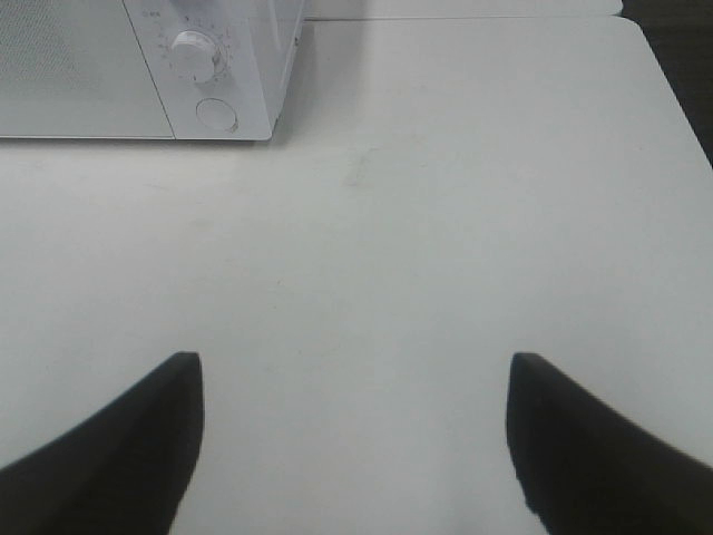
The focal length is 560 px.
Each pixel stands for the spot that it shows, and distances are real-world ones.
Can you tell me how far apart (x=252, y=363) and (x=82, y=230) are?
0.682 ft

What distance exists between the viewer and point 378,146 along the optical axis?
0.535 meters

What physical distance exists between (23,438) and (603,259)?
43.3 centimetres

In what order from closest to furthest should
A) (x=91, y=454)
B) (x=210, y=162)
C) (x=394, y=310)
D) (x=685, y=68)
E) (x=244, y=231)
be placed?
(x=91, y=454), (x=394, y=310), (x=244, y=231), (x=210, y=162), (x=685, y=68)

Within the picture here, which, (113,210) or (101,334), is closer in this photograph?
(101,334)

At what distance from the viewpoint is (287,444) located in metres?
0.358

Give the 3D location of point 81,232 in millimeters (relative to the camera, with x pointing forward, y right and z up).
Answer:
(481, -235, 13)

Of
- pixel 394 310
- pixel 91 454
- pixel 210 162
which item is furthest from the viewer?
pixel 210 162

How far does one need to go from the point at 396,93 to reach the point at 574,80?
7.43 inches

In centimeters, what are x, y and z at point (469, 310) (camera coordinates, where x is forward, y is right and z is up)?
(41.2, 8.4, -4.7)

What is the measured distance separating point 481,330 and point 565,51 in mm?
385

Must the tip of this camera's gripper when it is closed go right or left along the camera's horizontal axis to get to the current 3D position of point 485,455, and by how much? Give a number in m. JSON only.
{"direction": "right", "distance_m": 0.079}

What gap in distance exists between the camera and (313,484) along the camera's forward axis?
0.342 meters

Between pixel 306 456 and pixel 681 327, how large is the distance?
0.901 ft

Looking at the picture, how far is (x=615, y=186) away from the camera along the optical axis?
0.490 metres

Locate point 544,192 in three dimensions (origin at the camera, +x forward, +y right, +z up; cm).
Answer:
(48.8, 16.4, 4.8)

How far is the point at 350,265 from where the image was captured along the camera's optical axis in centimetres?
44.4

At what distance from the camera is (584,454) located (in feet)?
0.290

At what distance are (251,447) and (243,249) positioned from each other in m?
0.165

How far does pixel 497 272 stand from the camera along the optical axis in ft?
1.423

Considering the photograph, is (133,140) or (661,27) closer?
(133,140)

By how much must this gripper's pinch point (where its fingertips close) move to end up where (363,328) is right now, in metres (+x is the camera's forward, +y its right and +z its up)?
(0.287, 0.005, -0.028)

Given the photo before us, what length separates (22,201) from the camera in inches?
20.02

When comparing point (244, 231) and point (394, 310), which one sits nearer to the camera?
point (394, 310)

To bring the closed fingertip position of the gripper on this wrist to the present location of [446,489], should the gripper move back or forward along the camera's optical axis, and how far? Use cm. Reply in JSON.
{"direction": "forward", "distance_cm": 21.4}

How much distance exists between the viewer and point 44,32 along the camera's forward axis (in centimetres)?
45.2

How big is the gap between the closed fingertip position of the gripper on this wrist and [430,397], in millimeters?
264
